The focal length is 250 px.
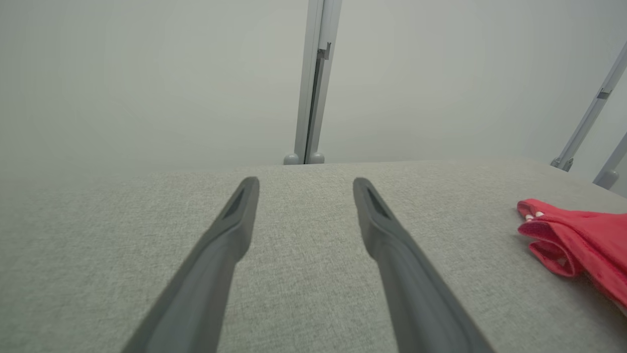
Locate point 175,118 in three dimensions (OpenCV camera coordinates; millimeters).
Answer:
(-285, -120, 504)

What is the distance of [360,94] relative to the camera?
59.5 cm

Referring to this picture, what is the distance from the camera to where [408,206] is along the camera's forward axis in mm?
250

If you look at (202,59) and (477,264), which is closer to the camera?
(477,264)

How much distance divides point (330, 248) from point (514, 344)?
122mm

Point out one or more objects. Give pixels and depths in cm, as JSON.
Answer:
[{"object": "metal post", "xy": [314, 80], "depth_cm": 56.4}]

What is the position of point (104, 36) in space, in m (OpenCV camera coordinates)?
(-0.361, -0.243, 0.400)

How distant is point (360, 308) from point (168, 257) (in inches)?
5.08

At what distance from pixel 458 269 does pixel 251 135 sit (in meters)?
0.488

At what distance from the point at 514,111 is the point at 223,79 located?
33.45 inches

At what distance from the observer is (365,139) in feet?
2.192

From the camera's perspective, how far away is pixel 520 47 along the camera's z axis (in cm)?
63.6

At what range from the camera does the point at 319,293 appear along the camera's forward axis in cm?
15.5

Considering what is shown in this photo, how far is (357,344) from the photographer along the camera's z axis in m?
0.131

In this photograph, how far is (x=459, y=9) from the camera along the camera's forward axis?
0.543 meters

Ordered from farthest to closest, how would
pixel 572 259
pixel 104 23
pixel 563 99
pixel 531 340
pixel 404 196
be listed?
1. pixel 563 99
2. pixel 104 23
3. pixel 404 196
4. pixel 572 259
5. pixel 531 340

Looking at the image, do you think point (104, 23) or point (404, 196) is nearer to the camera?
point (404, 196)

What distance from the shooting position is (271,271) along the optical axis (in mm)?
165
